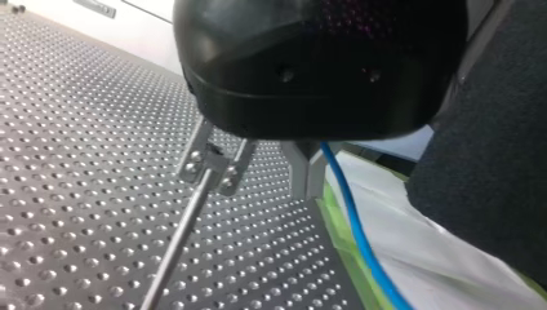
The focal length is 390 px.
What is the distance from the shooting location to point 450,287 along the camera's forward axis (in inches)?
19.86

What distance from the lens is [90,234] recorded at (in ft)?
0.932

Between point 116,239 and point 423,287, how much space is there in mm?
348

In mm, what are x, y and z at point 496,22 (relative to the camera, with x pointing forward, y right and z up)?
(1131, 628, 416)

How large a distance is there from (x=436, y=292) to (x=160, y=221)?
33.3cm

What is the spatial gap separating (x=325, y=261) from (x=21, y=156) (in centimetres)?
29.2

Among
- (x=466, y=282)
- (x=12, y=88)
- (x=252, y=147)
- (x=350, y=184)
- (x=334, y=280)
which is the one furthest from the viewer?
(x=350, y=184)

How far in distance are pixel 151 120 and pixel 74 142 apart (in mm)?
146

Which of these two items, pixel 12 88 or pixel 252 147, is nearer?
pixel 252 147

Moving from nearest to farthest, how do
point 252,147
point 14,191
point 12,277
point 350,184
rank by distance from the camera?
point 252,147 < point 12,277 < point 14,191 < point 350,184

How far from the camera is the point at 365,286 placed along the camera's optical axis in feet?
1.299

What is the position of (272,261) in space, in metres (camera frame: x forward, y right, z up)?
(0.359, -0.005, -0.086)

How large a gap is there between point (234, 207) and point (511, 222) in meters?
0.565

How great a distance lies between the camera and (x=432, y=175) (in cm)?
82.9

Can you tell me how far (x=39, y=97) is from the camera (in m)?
0.432

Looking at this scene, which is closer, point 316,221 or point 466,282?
point 316,221

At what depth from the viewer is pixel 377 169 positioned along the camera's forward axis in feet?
2.934

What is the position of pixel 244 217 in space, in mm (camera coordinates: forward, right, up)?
(409, -35, -53)

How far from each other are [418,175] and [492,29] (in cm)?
58.9

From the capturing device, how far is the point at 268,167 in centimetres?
56.4

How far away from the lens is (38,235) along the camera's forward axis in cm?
26.0

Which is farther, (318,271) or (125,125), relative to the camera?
(125,125)

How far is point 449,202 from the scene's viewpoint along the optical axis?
794 mm
